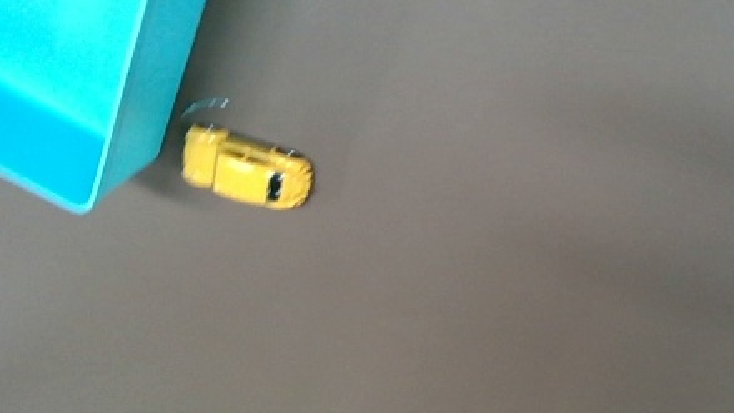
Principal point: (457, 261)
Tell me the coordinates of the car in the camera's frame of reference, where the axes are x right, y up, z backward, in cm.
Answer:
(-16.6, 7.3, -51.6)
